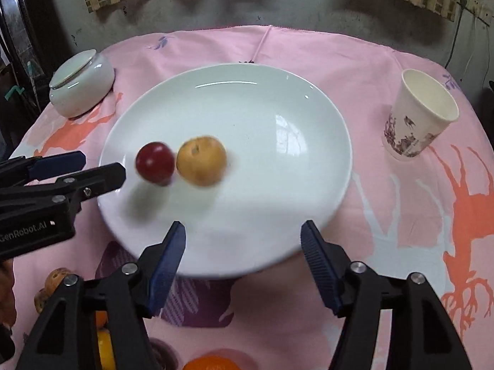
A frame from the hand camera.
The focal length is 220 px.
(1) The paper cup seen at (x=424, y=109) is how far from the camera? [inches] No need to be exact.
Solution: 5 inches
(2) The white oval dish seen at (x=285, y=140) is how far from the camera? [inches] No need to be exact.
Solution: 9 inches
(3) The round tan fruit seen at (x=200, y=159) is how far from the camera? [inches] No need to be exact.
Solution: 7 inches
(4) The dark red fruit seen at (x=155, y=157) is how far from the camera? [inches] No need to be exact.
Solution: 7 inches
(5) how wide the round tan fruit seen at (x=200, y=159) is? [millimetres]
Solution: 45 millimetres
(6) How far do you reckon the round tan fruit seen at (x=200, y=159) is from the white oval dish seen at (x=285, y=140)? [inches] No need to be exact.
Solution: 4 inches
